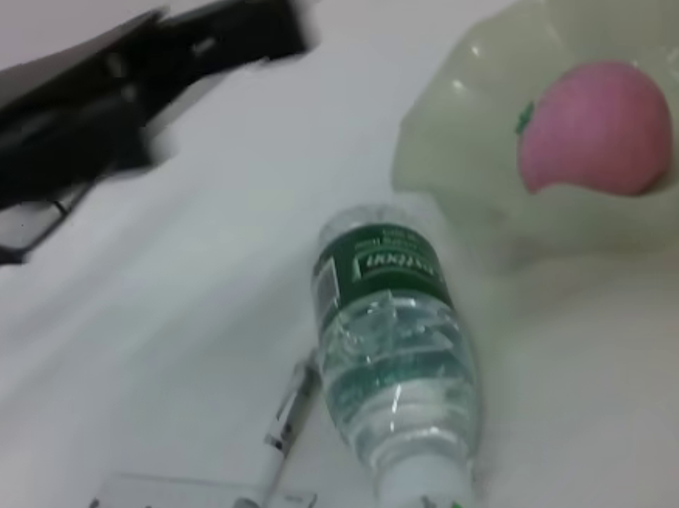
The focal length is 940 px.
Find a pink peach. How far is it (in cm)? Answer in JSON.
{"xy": [594, 126], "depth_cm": 38.7}
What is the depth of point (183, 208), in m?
0.689
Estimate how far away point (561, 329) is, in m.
0.386
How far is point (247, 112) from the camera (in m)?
0.757
